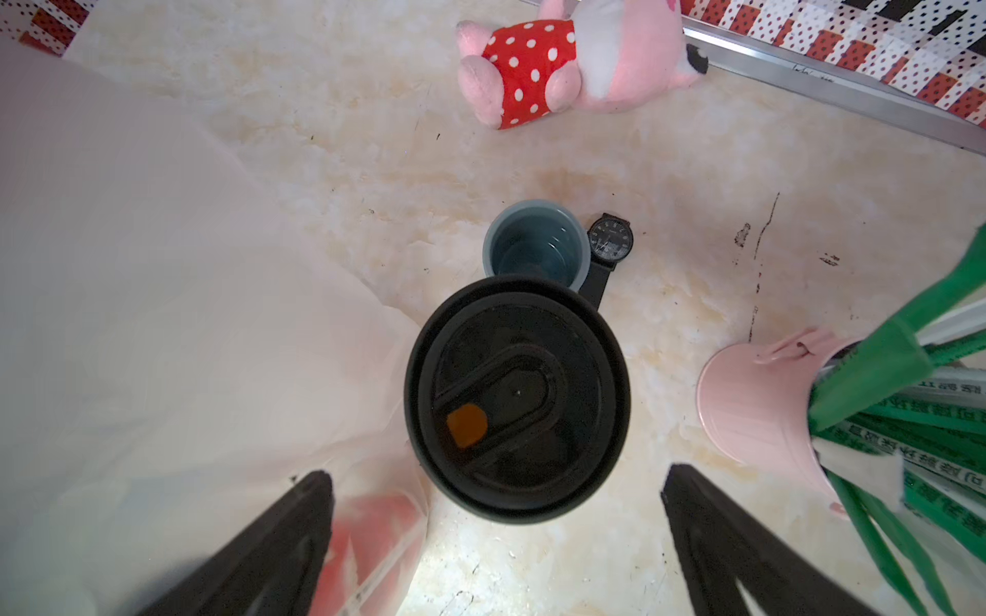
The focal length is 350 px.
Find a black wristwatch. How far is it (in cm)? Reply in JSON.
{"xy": [611, 236], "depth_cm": 31.2}
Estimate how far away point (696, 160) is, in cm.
32.6
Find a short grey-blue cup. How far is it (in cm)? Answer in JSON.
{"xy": [535, 242], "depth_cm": 29.2}
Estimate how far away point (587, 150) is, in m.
0.333
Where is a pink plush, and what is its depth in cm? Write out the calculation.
Location: (601, 60)
Edges: (458, 74), (684, 40)
Apparent span = √((684 − 458)² + (74 − 40)²) = 229 px
Actual span ≈ 17.8 cm
Depth = focal length × actual span / apparent span = 350 × 17.8 / 229 = 27.2 cm
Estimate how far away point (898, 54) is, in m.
0.332
